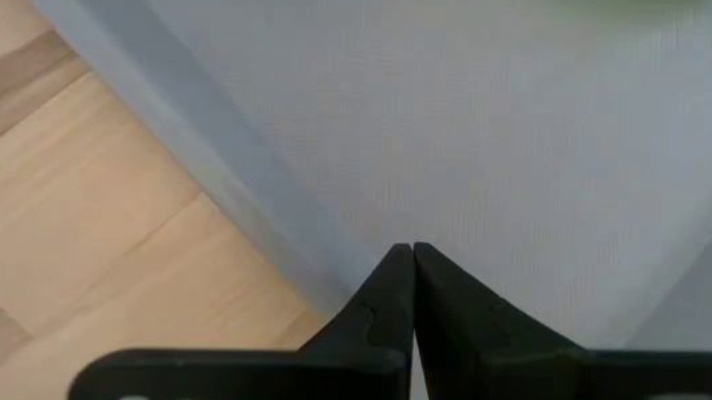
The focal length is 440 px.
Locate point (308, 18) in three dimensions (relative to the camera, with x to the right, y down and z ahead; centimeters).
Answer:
(-1.5, -5.6, 13.2)

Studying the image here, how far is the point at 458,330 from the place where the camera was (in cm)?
6.6

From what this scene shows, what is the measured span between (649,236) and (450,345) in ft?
0.414

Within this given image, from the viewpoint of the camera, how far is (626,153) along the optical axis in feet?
0.507

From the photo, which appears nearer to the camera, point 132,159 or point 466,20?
point 132,159

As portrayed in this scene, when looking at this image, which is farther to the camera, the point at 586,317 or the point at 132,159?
the point at 586,317

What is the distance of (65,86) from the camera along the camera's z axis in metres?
0.118

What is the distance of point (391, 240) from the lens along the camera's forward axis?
0.443 ft

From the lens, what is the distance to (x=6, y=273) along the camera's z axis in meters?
0.114

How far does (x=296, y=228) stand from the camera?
0.128 metres

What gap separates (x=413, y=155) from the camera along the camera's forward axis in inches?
5.42

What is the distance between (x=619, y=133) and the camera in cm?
15.4

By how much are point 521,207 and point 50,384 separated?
146 millimetres

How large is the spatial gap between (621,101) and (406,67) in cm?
8.2

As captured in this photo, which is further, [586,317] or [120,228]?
[586,317]

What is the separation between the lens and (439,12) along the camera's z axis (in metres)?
0.141

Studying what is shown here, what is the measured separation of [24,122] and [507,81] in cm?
14.4

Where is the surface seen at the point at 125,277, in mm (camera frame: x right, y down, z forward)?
(-63, 21, 120)

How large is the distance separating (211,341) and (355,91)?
0.085 metres

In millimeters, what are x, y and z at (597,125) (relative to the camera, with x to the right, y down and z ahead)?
(86, -27, 152)

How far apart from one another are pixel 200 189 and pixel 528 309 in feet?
0.365
